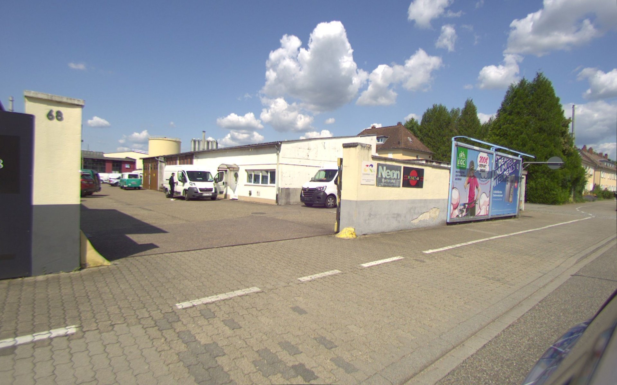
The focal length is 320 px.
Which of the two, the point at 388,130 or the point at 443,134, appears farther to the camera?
the point at 443,134

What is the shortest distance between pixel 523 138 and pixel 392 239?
33.9 metres

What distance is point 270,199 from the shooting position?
63.9ft

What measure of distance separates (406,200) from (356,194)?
232 cm

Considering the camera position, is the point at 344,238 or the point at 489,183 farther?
the point at 489,183

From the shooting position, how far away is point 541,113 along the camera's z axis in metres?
33.7

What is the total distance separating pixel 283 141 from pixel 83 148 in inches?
571

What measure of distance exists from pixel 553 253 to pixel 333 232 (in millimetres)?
5105

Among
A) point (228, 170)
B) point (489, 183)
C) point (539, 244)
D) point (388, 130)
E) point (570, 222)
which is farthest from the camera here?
point (388, 130)

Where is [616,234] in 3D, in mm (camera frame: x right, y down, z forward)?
(11109, 1573, 11370)

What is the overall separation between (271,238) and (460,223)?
26.4 ft

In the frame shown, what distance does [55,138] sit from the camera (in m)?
4.26

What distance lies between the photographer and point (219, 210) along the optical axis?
580 inches

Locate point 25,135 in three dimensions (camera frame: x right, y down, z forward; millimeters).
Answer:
(-3529, -649, 4036)

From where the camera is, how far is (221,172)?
24822 mm

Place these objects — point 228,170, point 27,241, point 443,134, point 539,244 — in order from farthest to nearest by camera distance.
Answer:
point 443,134
point 228,170
point 539,244
point 27,241

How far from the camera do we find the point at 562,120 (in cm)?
3297

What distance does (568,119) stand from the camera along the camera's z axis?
109 ft

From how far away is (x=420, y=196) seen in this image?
10202mm

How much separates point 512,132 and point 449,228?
30.9 metres

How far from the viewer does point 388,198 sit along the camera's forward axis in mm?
9067

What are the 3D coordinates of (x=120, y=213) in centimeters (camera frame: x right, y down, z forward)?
(-716, 94, 1244)

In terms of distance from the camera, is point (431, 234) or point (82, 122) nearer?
point (82, 122)
